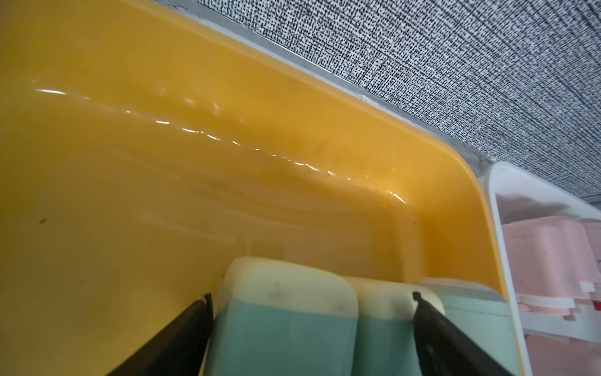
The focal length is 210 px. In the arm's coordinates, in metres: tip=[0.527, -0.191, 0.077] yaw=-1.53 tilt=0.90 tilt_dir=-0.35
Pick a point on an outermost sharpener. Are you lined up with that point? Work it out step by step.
Outermost sharpener: pixel (283, 325)
Going straight down, the gripper lands at: (307, 310)
Offset right in the picture ≈ -0.017 m
Offset up in the picture ≈ -0.001 m
Picture right, in the arm's axes = (cos(yaw), sin(yaw)) = (cos(-1.53), sin(-1.53)) = (0.041, -0.999)
Picture up, in the arm's axes = (-sin(yaw), cos(yaw)) = (0.999, 0.041)
Move = offset right × picture right + offset up × picture up = -0.017 × (0.041, -0.999) + (-0.001) × (0.999, 0.041) = (-0.002, 0.017) m
Target = tip + move = (0.527, -0.191) + (-0.002, 0.017) = (0.525, -0.174) m
Length of the move = √((-0.002)² + 0.017²) = 0.017 m
Lined up (within 0.02 m)? 0.017 < 0.02, so yes
